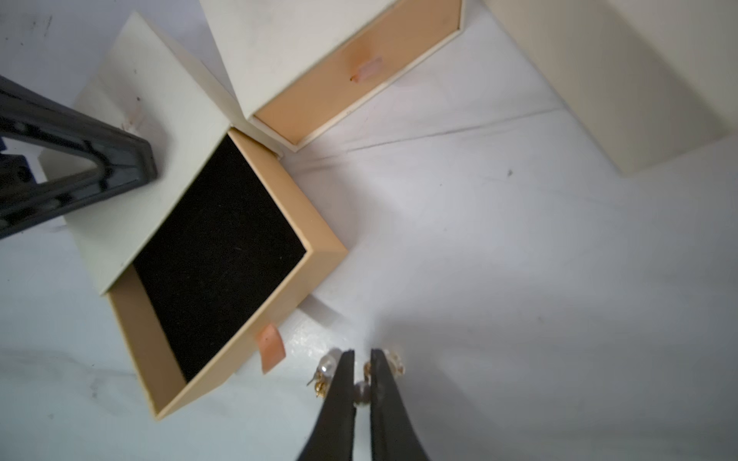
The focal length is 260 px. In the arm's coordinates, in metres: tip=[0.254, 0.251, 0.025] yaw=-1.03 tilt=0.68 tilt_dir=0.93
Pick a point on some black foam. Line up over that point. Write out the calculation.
Black foam: pixel (224, 250)
Spot straight below the gripper: (373, 356)
Error right in the image ≈ -0.064 m
Error up in the image ≈ 0.041 m
Image right, in the arm's axes = (cos(yaw), sin(yaw)) = (cos(-1.03), sin(-1.03)) = (0.515, -0.857)
Image up, in the arm's axes = (-sin(yaw), cos(yaw)) = (0.857, 0.515)
Move = error right × image right + error up × image up = -0.064 × (0.515, -0.857) + 0.041 × (0.857, 0.515) = (0.002, 0.076) m
Goal = tip + move = (0.254, 0.251) + (0.002, 0.076) = (0.256, 0.327) m
Distance to move = √(0.002² + 0.076²) = 0.076 m
Lined up before moving (within 0.02 m)? 0.076 ≥ 0.02, so no
